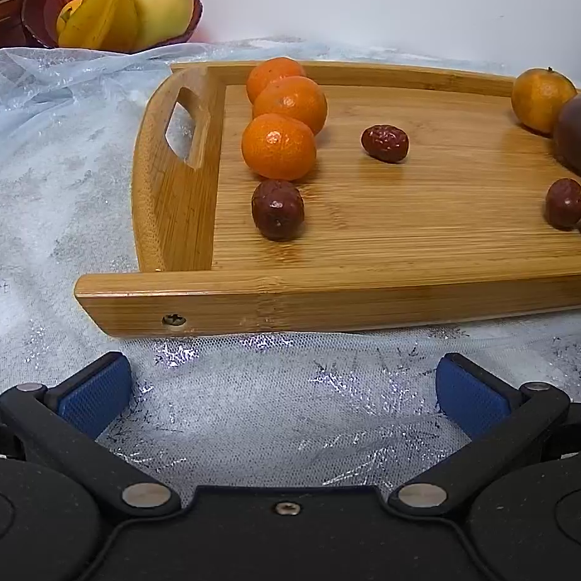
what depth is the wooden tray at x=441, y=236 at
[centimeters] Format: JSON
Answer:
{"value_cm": 20.1}
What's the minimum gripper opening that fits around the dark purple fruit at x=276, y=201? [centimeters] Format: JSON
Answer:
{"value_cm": 2.1}
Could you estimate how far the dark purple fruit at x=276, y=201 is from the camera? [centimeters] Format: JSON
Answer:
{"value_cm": 18.7}
